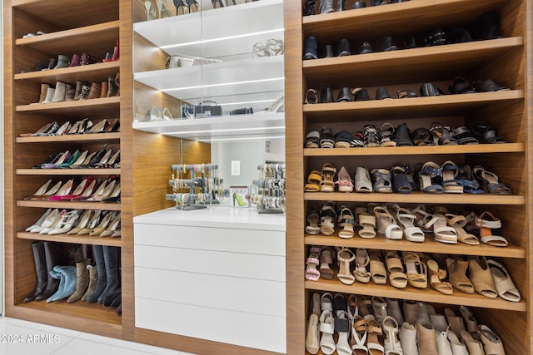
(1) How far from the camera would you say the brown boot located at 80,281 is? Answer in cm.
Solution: 166.8 cm
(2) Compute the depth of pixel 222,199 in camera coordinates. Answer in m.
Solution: 1.692 m
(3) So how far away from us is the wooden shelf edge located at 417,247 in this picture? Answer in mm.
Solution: 1108 mm
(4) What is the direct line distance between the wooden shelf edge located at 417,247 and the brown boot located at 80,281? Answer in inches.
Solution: 67.9 in
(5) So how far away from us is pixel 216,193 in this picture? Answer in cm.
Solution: 168.8 cm
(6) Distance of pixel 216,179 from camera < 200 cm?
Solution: Yes
